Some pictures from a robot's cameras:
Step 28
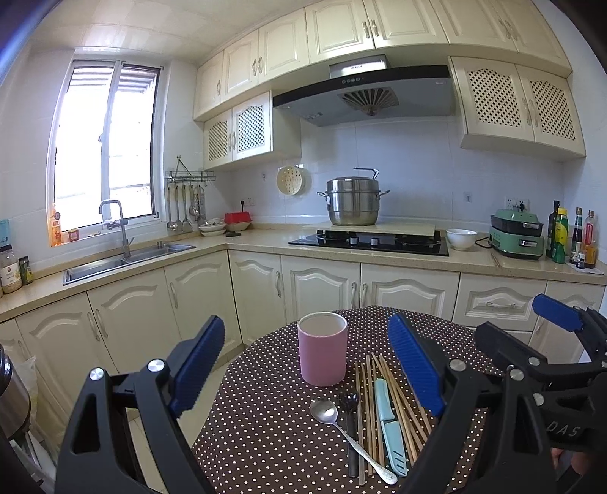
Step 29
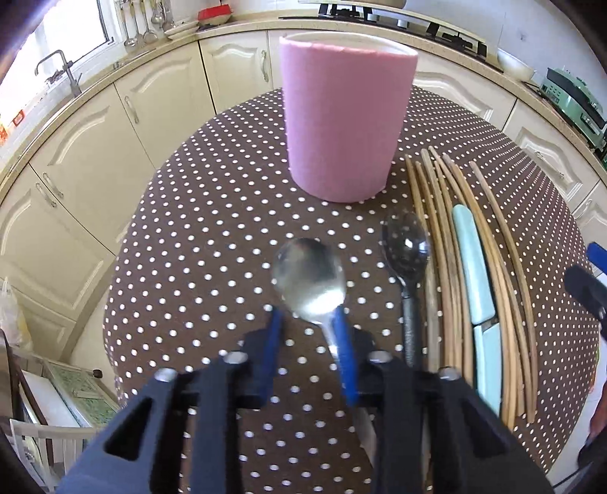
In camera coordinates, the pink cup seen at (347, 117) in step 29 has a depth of 10.9 cm.
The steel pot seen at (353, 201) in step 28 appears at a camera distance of 105.3 cm.
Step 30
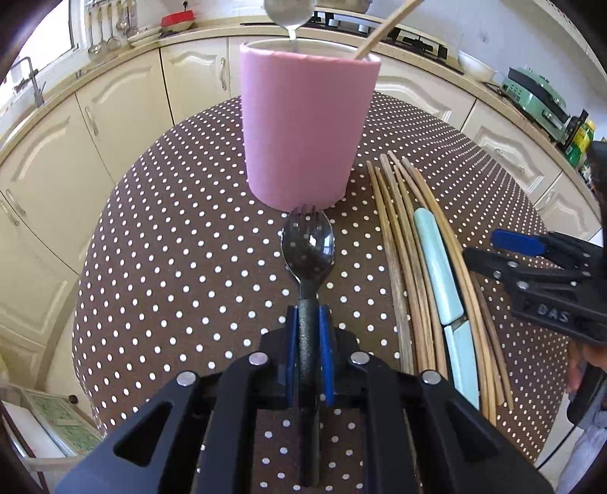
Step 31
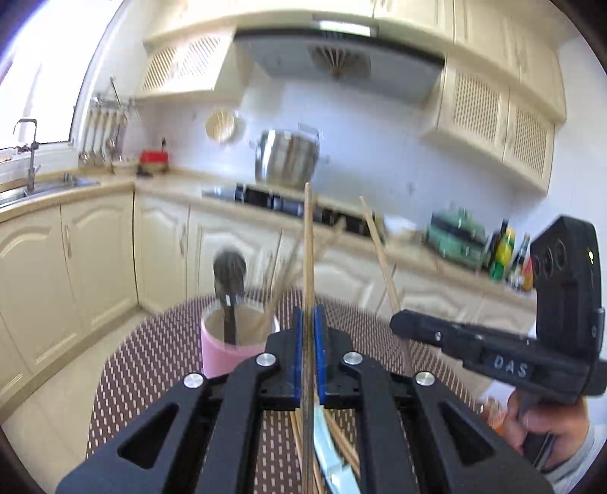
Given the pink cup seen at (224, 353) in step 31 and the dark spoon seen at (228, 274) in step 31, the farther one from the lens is the dark spoon.
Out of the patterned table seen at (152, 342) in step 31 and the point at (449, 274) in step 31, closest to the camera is the patterned table seen at (152, 342) in step 31.
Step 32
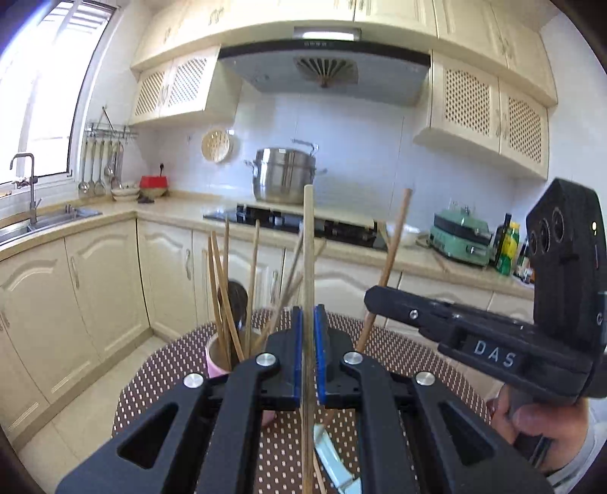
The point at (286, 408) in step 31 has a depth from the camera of 6.6 cm.
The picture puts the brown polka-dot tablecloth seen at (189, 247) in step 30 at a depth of 13.6 cm.
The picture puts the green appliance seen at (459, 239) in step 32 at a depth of 74.2 cm.
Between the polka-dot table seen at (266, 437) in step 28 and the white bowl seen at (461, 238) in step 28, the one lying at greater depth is the white bowl.
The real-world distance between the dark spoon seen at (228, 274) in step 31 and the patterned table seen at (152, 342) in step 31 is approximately 17.1 cm.
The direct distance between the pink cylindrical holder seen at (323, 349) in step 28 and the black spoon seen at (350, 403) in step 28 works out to 9.7 cm.
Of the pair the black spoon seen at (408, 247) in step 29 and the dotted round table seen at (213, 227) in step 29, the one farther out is the dotted round table.
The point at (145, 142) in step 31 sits 125.0 cm from the camera.
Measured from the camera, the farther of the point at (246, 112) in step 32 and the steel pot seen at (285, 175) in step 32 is the point at (246, 112) in step 32.
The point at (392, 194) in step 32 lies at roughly 113.6 cm from the camera.
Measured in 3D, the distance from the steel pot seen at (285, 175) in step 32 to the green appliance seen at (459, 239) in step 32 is 73.0 cm.
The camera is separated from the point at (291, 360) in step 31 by 8.1 cm.
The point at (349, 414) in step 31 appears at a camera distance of 23.6 cm.
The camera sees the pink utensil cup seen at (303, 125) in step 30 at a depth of 11.0 cm.
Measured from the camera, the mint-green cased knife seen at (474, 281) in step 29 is 11.7 cm away.
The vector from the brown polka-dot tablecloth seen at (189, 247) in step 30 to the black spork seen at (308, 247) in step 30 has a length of 7.6 cm.
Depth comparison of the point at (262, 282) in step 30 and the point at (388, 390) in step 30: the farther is the point at (262, 282) in step 30.
